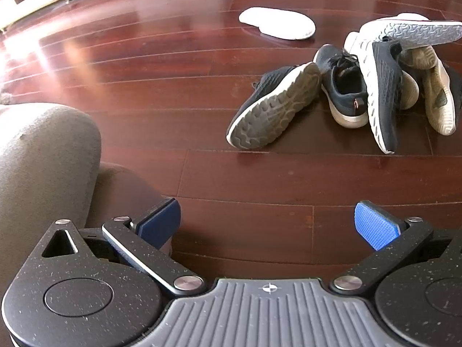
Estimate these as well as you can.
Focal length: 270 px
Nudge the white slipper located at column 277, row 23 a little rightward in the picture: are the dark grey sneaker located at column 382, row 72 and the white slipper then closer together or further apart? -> Closer together
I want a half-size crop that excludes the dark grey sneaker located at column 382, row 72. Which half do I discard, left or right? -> Right
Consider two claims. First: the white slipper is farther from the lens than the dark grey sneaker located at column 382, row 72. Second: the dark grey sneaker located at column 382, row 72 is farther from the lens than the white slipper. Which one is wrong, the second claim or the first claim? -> The second claim
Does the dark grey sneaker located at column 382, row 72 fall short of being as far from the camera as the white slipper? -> Yes
